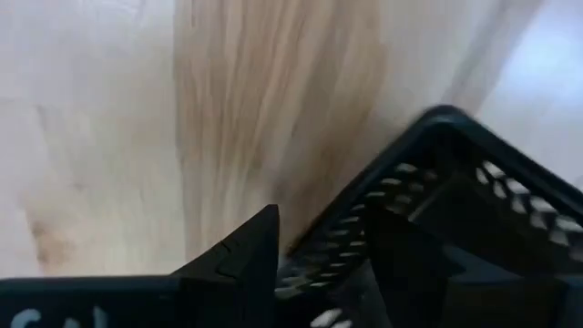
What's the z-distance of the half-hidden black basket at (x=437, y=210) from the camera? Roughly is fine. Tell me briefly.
In this image, the depth of the half-hidden black basket at (x=437, y=210) is roughly 11cm.

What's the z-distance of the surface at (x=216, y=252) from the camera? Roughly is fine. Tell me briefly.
In this image, the depth of the surface at (x=216, y=252) is roughly 7cm.

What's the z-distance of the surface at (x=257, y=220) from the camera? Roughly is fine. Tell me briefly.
In this image, the depth of the surface at (x=257, y=220) is roughly 9cm.

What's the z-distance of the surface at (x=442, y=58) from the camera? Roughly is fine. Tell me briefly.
In this image, the depth of the surface at (x=442, y=58) is roughly 10cm.

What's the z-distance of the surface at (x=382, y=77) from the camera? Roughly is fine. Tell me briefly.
In this image, the depth of the surface at (x=382, y=77) is roughly 10cm.

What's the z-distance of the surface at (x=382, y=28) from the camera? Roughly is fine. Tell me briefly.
In this image, the depth of the surface at (x=382, y=28) is roughly 9cm.

